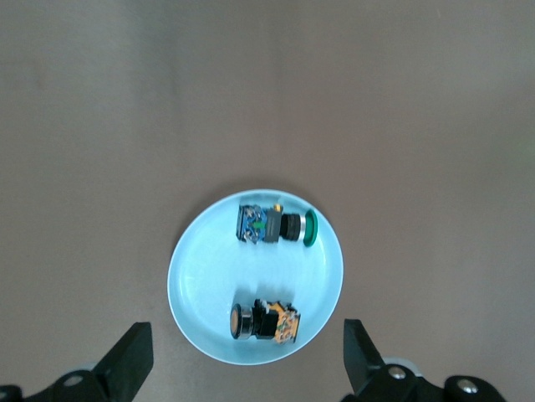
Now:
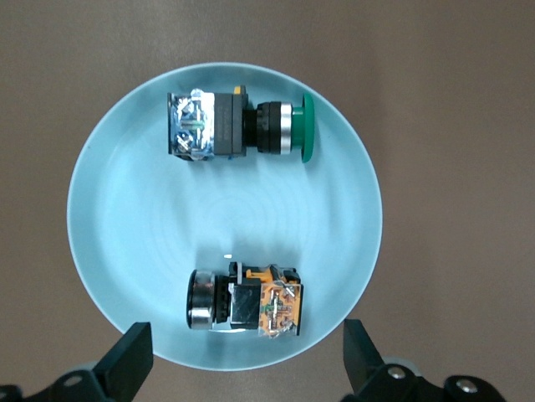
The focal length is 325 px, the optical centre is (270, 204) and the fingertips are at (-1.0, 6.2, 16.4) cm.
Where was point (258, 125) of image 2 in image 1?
[289, 227]
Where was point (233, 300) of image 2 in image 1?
[263, 322]
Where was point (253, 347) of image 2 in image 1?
[264, 351]
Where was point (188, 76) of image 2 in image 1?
[249, 195]
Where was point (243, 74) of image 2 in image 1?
[280, 197]
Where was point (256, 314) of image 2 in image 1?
[274, 330]
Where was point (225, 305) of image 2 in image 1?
[258, 325]
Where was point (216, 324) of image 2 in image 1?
[251, 336]
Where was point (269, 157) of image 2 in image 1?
[286, 241]
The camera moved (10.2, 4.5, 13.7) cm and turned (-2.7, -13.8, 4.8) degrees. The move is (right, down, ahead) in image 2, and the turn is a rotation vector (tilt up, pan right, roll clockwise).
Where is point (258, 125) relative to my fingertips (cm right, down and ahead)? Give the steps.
In image 1: (289, 227)
Lens distortion: small
With the camera's turn undone = (289, 227) rotated by (2.7, 13.8, -4.8) degrees = (371, 207)
Disparity in x = 371 - 258 = 113 px
Pixels from centre = 371 - 270 = 101 px
Depth = (focal length * move right - pixels from centre * move ahead) / disparity = (325 * 10.2 - 101 * 13.7) / 113 = (3315 - 1383.7) / 113 = 1931.3 / 113 = 17.1 cm
Right of the camera = (x - centre x) * depth / focal length = (258 - 270) * 17.1 / 325 = -0.6 cm
Down from the camera = (y - centre y) * depth / focal length = (125 - 204) * 17.1 / 325 = -4.2 cm
From the fingertips = (right, down, depth) - fingertips = (-0.6, -4.2, 17.1) - (-1.0, 6.2, 16.4) = (0.4, -10.4, 0.7) cm
Between the fingers? no
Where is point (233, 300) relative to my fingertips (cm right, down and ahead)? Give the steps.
In image 1: (263, 322)
Lens distortion: small
With the camera's turn undone = (263, 322) rotated by (2.7, 13.8, -4.8) degrees = (351, 305)
Disparity in x = 351 - 233 = 118 px
Pixels from centre = 351 - 270 = 81 px
Depth = (focal length * move right - pixels from centre * move ahead) / disparity = (325 * 10.2 - 81 * 13.7) / 118 = (3315 - 1109.7) / 118 = 2205.3 / 118 = 18.7 cm
Right of the camera = (x - centre x) * depth / focal length = (233 - 270) * 18.7 / 325 = -2.1 cm
Down from the camera = (y - centre y) * depth / focal length = (300 - 204) * 18.7 / 325 = 5.5 cm
From the fingertips = (right, down, depth) - fingertips = (-2.1, 5.5, 18.7) - (-1.0, 6.2, 16.4) = (-1.1, -0.7, 2.3) cm
Between the fingers? no
